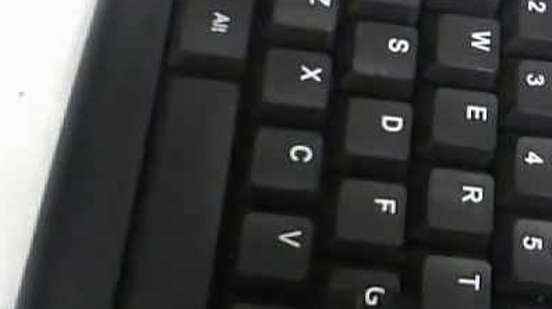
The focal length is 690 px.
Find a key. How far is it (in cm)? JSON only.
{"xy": [212, 36], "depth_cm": 15.2}
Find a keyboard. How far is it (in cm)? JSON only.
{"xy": [364, 88], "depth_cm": 15.3}
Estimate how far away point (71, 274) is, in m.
0.14
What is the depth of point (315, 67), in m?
0.15
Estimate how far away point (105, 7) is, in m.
0.16
